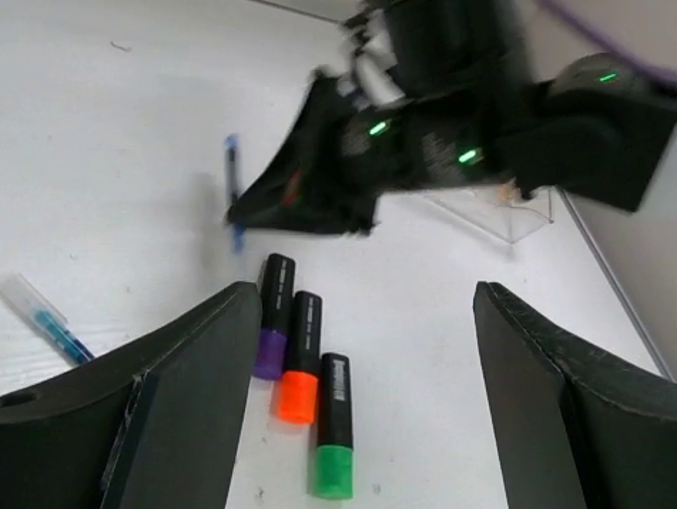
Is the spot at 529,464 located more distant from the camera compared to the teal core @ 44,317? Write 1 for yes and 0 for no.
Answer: 0
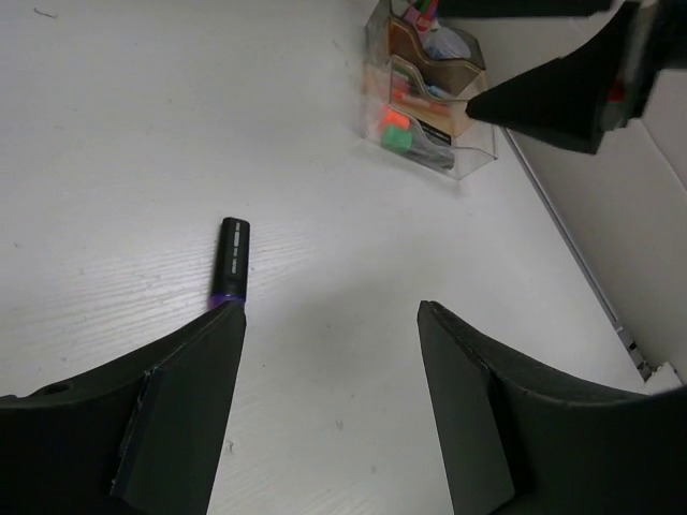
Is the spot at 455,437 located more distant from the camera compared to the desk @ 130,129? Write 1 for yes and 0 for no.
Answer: 0
